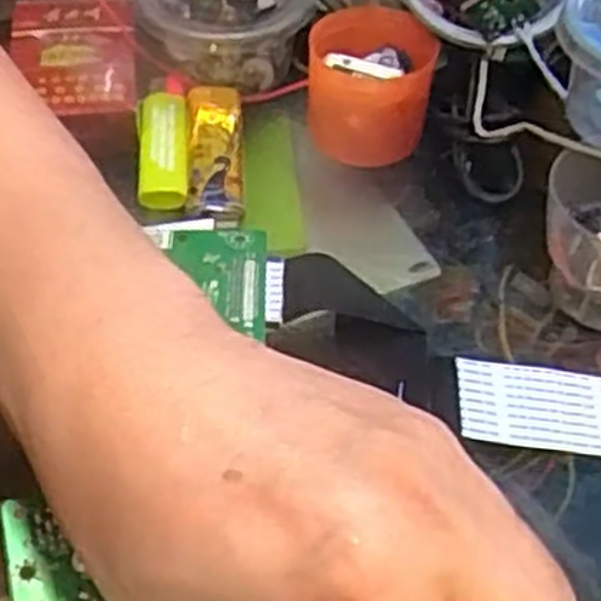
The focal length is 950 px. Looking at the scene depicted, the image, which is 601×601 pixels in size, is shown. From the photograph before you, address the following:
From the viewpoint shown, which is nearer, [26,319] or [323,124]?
[26,319]

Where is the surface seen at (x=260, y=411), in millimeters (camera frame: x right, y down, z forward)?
(-9, 24, 208)

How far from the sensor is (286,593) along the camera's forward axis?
0.177 metres

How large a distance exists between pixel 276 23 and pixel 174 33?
0.150 ft

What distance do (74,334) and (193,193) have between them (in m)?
0.159

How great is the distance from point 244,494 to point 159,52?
28.9 cm

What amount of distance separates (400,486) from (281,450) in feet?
0.083

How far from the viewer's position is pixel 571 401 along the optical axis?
0.326 m

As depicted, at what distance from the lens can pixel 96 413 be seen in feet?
0.700

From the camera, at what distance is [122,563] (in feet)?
0.658

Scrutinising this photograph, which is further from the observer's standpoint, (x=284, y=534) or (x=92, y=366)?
(x=92, y=366)

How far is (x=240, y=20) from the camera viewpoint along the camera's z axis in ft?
1.346

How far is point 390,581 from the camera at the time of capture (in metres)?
0.179

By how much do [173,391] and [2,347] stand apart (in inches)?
2.04

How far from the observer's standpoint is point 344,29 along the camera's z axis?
0.411 meters

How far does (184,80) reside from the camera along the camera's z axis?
16.84 inches

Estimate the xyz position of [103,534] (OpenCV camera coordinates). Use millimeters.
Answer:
(-43, 51, 205)

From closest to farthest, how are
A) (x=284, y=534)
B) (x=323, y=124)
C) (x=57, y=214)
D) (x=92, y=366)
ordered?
1. (x=284, y=534)
2. (x=92, y=366)
3. (x=57, y=214)
4. (x=323, y=124)

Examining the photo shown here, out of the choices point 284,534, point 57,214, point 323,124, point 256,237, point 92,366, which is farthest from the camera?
point 323,124

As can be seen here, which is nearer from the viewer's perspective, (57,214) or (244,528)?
(244,528)

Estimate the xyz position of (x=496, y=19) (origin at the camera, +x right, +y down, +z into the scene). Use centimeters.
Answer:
(7.2, -10.3, 35.5)

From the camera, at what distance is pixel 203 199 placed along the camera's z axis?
0.377 m

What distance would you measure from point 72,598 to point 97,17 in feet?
0.924
